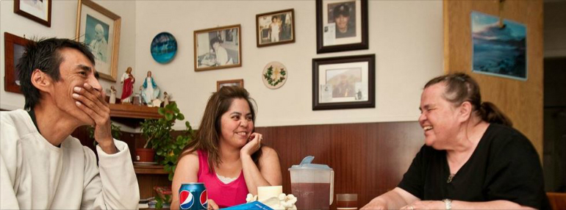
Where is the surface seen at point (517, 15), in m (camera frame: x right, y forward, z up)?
(1.58, 3.02, 0.61)

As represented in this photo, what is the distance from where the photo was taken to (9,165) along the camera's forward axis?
3.69ft

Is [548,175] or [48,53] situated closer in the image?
[48,53]

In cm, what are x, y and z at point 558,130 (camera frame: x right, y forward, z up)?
(342, 559, -32)

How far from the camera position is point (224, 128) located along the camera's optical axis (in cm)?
220

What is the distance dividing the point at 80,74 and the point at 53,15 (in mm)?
2003

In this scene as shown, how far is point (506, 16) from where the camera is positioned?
2.97 metres

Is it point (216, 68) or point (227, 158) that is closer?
point (227, 158)

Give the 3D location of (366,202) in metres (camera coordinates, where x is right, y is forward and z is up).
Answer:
(0.58, 3.14, -0.68)

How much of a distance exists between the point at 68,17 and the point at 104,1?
1.47 feet

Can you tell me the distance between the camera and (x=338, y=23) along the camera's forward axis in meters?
3.39

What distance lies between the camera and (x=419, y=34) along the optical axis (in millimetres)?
3203

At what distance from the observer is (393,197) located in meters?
1.94

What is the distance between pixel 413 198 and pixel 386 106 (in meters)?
1.30

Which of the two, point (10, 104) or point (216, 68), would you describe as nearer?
point (10, 104)

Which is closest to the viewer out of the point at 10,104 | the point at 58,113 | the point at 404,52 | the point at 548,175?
the point at 58,113

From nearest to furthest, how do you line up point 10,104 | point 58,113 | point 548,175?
point 58,113 < point 10,104 < point 548,175

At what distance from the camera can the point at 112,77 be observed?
356 centimetres

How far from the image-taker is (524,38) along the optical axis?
303cm

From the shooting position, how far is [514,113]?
2928 mm

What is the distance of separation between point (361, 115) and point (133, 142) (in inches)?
76.1

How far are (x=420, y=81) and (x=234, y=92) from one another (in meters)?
1.53

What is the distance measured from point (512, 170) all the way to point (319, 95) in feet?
6.25
